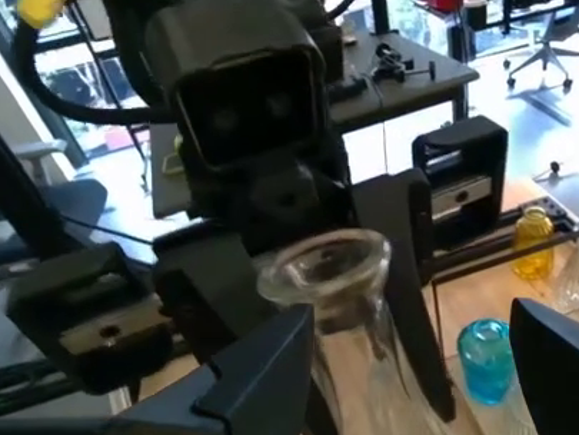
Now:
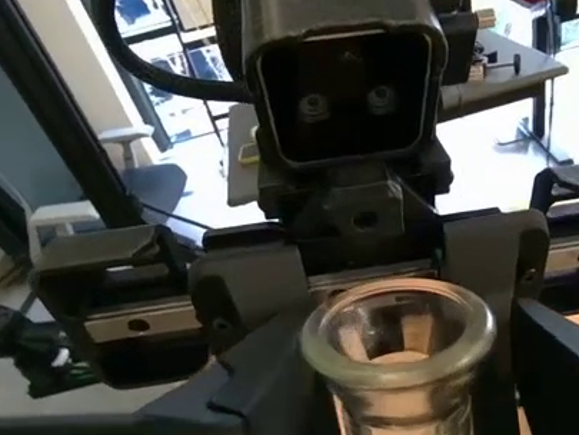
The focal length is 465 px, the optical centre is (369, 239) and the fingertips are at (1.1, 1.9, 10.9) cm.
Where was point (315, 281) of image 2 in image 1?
[257, 259]
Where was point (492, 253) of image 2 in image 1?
[390, 205]
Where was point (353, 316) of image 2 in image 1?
[293, 271]
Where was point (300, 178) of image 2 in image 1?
[224, 179]
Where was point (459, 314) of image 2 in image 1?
[368, 247]
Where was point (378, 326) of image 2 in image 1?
[312, 278]
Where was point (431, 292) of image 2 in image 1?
[346, 240]
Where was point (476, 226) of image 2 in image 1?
[375, 185]
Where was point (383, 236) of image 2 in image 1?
[304, 210]
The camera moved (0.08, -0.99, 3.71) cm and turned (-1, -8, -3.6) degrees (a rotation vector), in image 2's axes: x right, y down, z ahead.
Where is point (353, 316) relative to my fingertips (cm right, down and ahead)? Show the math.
In image 1: (293, 271)
Lens distortion: small
Without the rotation = (293, 271) rotated by (1, 8, 3.6) degrees = (357, 260)
Parallax in y = 260 - 316 = -56 px
Pixels from centre = 260 - 239 = 21 px
Depth = (focal length × move down - pixels from centre × move ahead) / parallax = (465 × (-0.99) - 21 × 3.71) / (-56) = (-460.35 - 77.91) / (-56) = -538.26 / (-56) = 9.6 cm
Right of the camera = (x - centre x) × depth / focal length = (353 - 369) × 9.6 / 465 = -0.3 cm
Down from the camera = (y - centre y) × depth / focal length = (316 - 239) × 9.6 / 465 = 1.6 cm
From the fingertips = (right, down, depth) - fingertips = (-0.3, 1.6, 9.6) - (1.1, 1.9, 10.9) = (-1.4, -0.3, -1.3) cm
Would closing now pinch that exact spot? yes
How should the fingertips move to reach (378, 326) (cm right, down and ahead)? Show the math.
In image 1: (312, 278)
Lens distortion: small
Without the rotation = (312, 278) rotated by (1, 8, 3.6) degrees = (375, 268)
Parallax in y = 268 - 326 = -58 px
Pixels from centre = 268 - 239 = 29 px
Depth = (focal length × move down - pixels from centre × move ahead) / parallax = (465 × (-0.99) - 29 × 3.71) / (-58) = (-460.35 - 107.59) / (-58) = -567.94 / (-58) = 9.8 cm
Right of the camera = (x - centre x) × depth / focal length = (378 - 369) × 9.8 / 465 = 0.2 cm
Down from the camera = (y - centre y) × depth / focal length = (326 - 239) × 9.8 / 465 = 1.8 cm
From the fingertips = (right, down, depth) - fingertips = (0.2, 1.8, 9.8) - (1.1, 1.9, 10.9) = (-0.9, -0.1, -1.1) cm
Would closing now pinch that exact spot? yes
